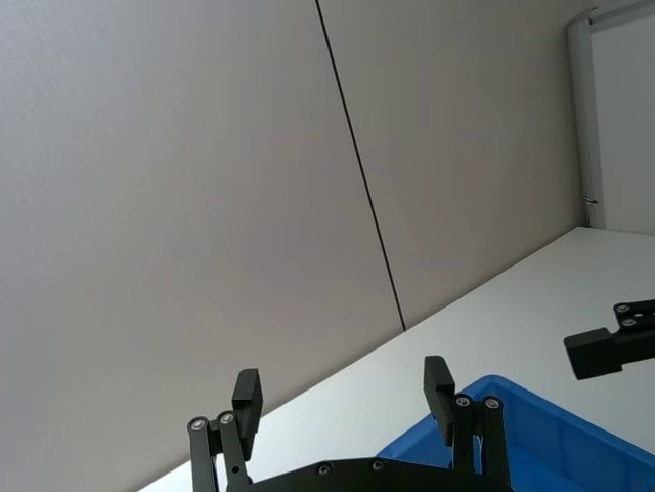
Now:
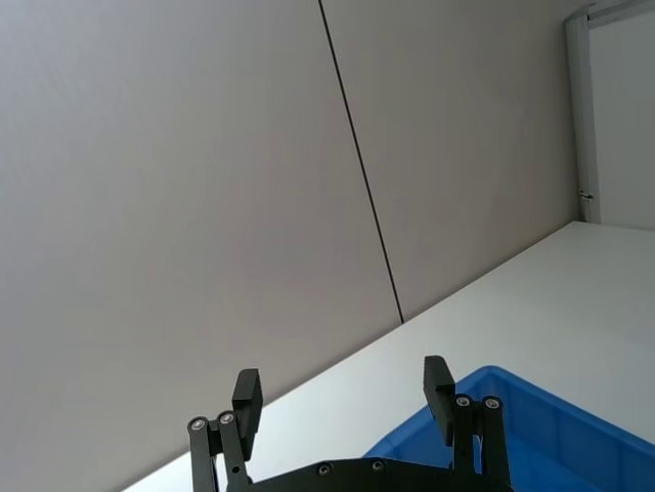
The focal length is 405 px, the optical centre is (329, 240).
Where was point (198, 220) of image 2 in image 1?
[197, 228]
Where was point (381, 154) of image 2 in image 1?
[382, 160]
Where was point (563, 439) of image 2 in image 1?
[568, 451]
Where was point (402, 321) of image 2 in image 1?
[404, 328]
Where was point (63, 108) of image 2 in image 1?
[63, 116]
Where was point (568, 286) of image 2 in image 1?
[572, 292]
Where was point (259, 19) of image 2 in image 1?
[259, 26]
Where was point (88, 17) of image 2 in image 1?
[87, 26]
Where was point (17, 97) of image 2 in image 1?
[17, 106]
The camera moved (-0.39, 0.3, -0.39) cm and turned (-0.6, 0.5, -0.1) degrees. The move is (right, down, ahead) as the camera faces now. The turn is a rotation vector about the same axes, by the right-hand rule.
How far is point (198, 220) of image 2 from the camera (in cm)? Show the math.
In image 1: (197, 228)
Lens distortion: small
Without the rotation = (197, 228) rotated by (0.6, -0.5, 0.1) degrees = (193, 223)
Shift in x = 193 − 198 = -5 px, too small to triangulate
Depth by eye ≈ 45.3 cm
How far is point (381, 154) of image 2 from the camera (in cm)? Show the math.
In image 1: (382, 160)
Lens distortion: small
Without the rotation = (382, 160) rotated by (0.6, -0.5, 0.1) degrees = (379, 156)
Shift in x = 379 − 381 = -2 px, too small to triangulate
Depth by eye ≈ 55.5 cm
